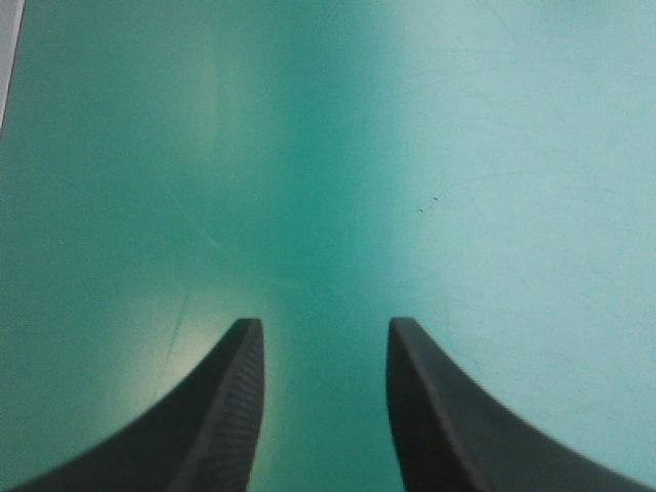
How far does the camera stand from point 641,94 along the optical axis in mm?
356

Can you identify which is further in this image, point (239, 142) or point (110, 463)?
point (239, 142)

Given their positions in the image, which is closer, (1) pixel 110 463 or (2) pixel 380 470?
(1) pixel 110 463

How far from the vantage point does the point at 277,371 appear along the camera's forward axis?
0.35 m

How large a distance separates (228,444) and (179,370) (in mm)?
305

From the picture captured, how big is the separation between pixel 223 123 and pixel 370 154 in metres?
0.12

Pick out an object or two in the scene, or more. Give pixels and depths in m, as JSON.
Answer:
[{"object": "teal-green cover", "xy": [410, 154], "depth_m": 0.376}]

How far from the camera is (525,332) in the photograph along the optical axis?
1.091 feet

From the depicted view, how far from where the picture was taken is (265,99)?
16.06 inches

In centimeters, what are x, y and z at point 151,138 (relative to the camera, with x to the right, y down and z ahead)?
(-14.1, -6.7, 41.7)

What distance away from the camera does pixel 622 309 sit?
325 millimetres

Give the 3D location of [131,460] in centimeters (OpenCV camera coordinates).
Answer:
(-2.4, 3.0, 6.5)

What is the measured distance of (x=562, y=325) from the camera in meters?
0.33

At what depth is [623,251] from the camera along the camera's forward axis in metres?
0.33

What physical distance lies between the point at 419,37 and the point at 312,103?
98 millimetres

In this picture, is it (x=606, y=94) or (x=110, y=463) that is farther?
(x=606, y=94)

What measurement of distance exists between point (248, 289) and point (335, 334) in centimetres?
7.2

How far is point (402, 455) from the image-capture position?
10.4 cm
